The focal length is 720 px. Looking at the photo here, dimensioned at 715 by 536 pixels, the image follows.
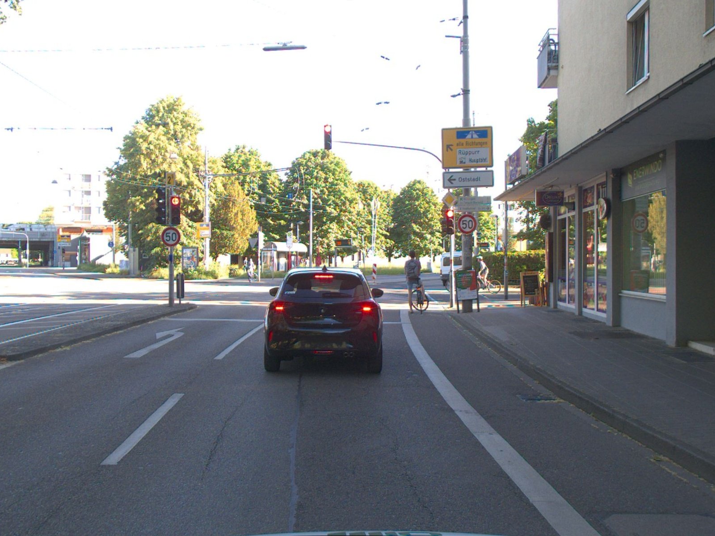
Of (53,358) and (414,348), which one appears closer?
(53,358)

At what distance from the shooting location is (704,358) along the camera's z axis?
34.2 ft

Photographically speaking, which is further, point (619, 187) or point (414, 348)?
point (619, 187)

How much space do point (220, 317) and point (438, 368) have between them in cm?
944

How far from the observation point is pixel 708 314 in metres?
11.6

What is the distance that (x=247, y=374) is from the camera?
1000 centimetres

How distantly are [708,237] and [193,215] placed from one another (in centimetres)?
6125

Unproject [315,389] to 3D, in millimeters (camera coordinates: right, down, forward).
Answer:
(-524, 1435, 8910)

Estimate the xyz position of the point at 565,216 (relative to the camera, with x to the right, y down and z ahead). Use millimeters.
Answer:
(5831, -1380, 20268)

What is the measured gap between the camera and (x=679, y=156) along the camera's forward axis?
11.7 m

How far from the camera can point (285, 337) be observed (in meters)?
9.81

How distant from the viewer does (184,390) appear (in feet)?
28.7

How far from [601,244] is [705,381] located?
866 centimetres

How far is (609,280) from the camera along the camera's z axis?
51.0 feet

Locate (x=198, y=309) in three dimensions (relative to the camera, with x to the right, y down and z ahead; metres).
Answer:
(-5.04, 1.24, 22.73)

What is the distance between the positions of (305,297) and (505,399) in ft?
9.79

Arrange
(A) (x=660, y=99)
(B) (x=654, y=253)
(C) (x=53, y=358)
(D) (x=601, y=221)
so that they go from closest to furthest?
(A) (x=660, y=99) → (C) (x=53, y=358) → (B) (x=654, y=253) → (D) (x=601, y=221)

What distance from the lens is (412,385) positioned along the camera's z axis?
373 inches

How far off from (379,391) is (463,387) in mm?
1132

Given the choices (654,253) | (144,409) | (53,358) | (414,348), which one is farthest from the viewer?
(654,253)

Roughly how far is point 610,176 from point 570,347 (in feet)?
16.7

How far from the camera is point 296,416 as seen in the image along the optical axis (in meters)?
7.31

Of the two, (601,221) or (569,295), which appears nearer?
(601,221)
